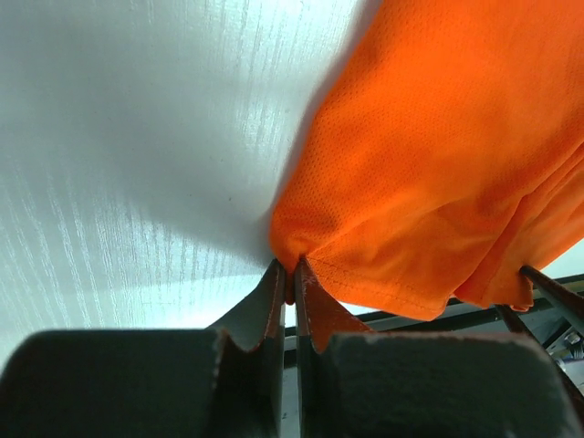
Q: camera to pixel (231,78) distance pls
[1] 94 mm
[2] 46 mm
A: [1] 94 mm
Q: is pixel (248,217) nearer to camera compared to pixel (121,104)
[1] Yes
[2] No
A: [2] No
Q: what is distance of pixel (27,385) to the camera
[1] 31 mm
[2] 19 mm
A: [1] 31 mm
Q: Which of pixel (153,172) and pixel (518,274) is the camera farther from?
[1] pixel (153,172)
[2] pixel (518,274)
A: [2] pixel (518,274)
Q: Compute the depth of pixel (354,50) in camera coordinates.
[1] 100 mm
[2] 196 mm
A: [1] 100 mm
